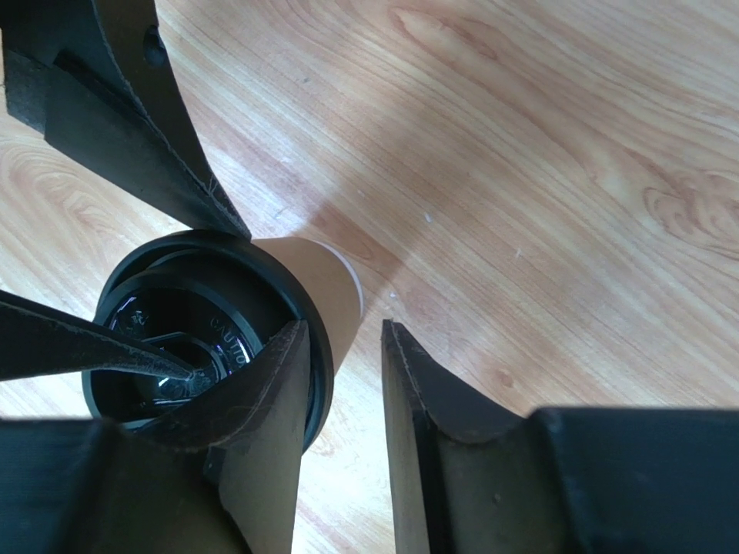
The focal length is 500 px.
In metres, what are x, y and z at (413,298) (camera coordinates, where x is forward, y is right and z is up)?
(0.235, 0.020, -0.010)

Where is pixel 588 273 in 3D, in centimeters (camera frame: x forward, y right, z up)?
(21.2, 9.1, 0.2)

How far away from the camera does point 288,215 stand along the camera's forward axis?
243 millimetres

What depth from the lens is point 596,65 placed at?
0.195 m

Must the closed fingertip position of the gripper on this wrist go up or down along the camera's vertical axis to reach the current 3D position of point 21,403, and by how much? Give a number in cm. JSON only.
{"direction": "down", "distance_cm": 7.0}

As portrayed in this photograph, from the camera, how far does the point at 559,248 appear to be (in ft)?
0.698

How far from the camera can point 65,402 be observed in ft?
1.030

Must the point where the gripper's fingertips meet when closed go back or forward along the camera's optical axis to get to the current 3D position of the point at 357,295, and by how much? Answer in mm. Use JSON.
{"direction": "forward", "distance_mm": 78}

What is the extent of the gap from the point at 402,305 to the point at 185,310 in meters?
0.114

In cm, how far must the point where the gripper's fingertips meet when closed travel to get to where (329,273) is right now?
4.9

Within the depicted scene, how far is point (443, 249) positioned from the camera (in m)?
0.226

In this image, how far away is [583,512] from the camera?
0.031 metres

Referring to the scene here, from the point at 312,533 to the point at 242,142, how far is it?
0.715 ft

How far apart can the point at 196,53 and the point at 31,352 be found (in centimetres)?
19.1

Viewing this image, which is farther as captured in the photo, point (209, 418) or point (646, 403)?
point (646, 403)

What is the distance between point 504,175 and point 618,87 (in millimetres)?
52

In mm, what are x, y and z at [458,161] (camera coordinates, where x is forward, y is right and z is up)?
(216, 38, 50)

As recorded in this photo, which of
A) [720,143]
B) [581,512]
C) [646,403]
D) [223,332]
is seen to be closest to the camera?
[581,512]

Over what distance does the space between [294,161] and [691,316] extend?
0.183 metres

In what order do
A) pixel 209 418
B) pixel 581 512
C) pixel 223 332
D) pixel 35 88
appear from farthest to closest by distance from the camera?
pixel 223 332 → pixel 35 88 → pixel 209 418 → pixel 581 512

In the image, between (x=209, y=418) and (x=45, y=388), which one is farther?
(x=45, y=388)

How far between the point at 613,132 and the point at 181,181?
6.45 inches

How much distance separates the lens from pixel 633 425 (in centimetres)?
3.6

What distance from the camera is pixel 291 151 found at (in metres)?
0.236

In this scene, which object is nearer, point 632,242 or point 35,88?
point 35,88

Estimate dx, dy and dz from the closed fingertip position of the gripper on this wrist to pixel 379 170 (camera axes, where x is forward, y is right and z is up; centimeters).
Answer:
(7.7, 1.3, 6.5)

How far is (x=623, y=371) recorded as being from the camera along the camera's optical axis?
0.708 feet
